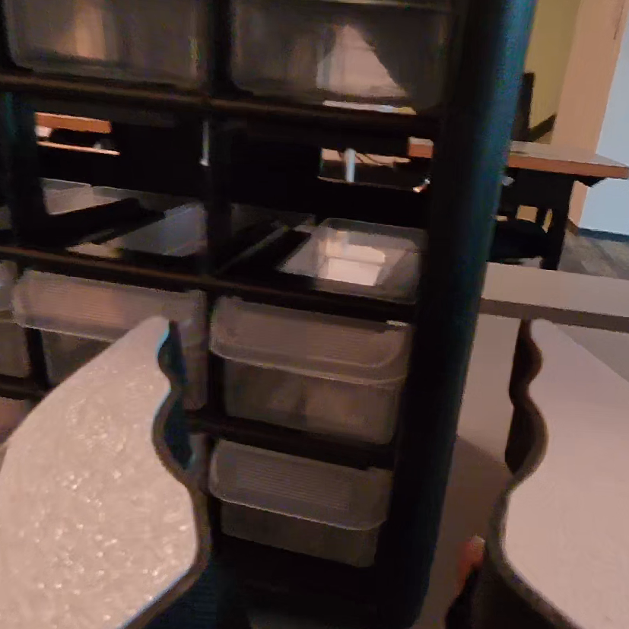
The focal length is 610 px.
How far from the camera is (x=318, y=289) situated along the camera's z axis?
0.164 meters

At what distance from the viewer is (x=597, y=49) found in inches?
181.70

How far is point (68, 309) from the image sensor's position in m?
0.179

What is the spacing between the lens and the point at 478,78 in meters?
0.132

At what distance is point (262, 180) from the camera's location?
30.0cm

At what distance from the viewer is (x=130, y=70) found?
16.3 centimetres

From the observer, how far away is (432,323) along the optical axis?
15.2 cm
